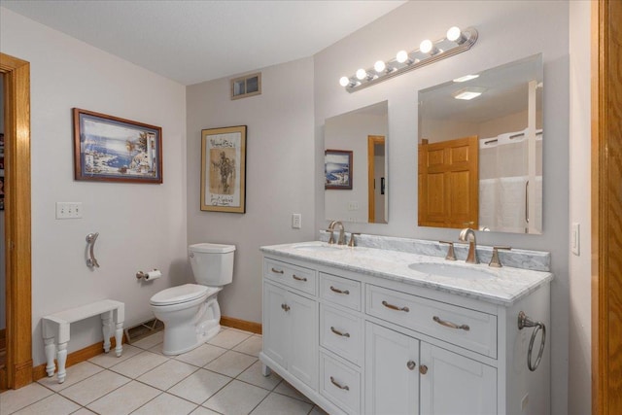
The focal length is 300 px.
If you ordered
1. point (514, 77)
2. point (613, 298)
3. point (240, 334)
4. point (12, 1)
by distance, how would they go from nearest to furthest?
point (613, 298) < point (514, 77) < point (12, 1) < point (240, 334)

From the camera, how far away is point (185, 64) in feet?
8.67

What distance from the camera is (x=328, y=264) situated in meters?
1.56

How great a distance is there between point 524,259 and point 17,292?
288 centimetres

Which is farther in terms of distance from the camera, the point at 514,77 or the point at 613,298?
the point at 514,77

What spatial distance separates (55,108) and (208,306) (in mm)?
1894

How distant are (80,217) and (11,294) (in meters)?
0.61

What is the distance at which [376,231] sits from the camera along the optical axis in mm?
2057

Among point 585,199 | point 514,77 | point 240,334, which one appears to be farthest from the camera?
point 240,334

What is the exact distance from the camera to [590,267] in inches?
39.4

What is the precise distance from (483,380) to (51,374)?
8.41 feet

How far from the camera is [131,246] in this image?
2.64 meters

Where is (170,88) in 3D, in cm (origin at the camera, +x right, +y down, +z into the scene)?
(-138, -116, 298)

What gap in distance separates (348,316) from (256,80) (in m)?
2.20

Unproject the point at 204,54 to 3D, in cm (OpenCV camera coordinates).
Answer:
(-87, -124, 247)

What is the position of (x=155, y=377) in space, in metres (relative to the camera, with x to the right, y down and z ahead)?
(-1.04, 1.14, 2.03)

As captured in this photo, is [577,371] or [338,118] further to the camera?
[338,118]

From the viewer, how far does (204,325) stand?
2650 mm

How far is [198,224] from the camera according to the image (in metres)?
3.06

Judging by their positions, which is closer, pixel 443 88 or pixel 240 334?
pixel 443 88

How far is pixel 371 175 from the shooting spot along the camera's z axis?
2.05 m

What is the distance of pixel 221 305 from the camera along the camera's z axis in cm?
292

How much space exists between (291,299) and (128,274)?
166cm
